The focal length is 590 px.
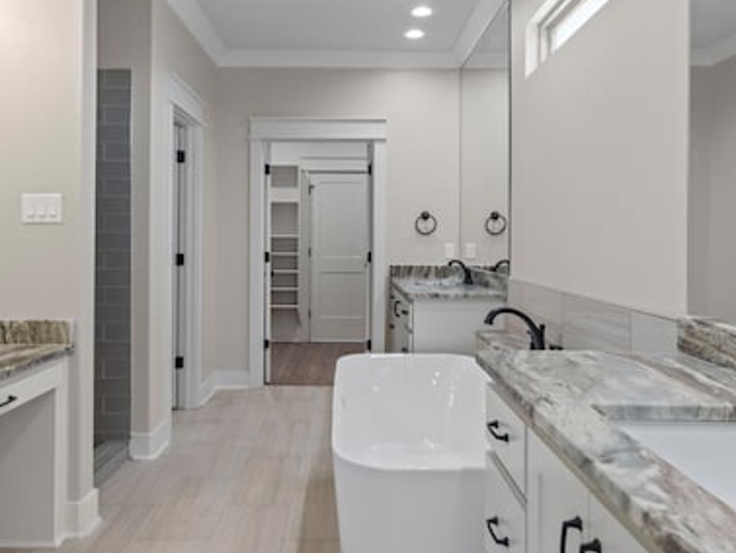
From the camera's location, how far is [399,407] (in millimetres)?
2926

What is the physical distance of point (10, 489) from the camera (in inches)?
90.8

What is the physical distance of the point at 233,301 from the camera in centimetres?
468

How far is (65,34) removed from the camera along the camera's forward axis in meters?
2.26

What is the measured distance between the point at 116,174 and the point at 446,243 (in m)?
2.55

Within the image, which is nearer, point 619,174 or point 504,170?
point 619,174

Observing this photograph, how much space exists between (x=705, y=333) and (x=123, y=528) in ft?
7.43

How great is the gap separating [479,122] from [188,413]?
9.23 ft

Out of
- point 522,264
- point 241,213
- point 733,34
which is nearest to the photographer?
point 733,34

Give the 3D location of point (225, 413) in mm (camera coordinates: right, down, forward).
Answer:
(-980, 922, 4095)

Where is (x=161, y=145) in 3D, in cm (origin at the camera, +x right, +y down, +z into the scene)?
(-116, -74, 323)

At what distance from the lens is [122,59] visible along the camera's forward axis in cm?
309

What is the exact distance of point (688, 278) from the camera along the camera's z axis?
1.55 m

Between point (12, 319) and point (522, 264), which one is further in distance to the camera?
point (522, 264)

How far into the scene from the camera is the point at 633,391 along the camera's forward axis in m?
1.20

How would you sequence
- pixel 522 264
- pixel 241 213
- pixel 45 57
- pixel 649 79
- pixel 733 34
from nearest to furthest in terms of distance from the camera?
1. pixel 733 34
2. pixel 649 79
3. pixel 45 57
4. pixel 522 264
5. pixel 241 213

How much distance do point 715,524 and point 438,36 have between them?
4129 mm

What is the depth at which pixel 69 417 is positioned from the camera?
94.1 inches

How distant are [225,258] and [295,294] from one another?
2552mm

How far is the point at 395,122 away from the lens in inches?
185

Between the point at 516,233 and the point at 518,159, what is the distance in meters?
0.37

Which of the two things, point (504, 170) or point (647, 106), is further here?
point (504, 170)

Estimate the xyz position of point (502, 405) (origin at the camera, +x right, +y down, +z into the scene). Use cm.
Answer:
(30, 28, 136)
